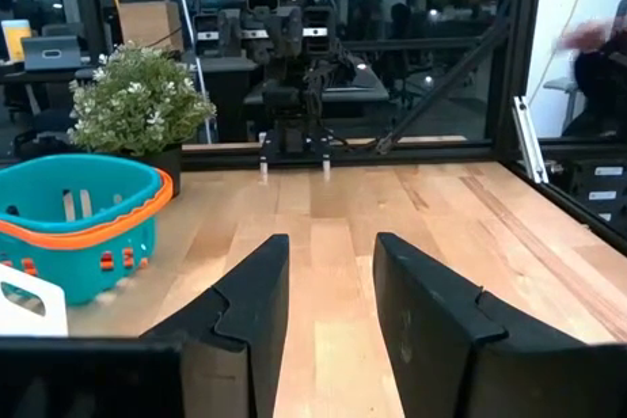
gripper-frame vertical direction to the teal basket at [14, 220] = down
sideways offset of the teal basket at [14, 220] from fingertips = 247 millimeters left
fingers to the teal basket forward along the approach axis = 235 millimeters
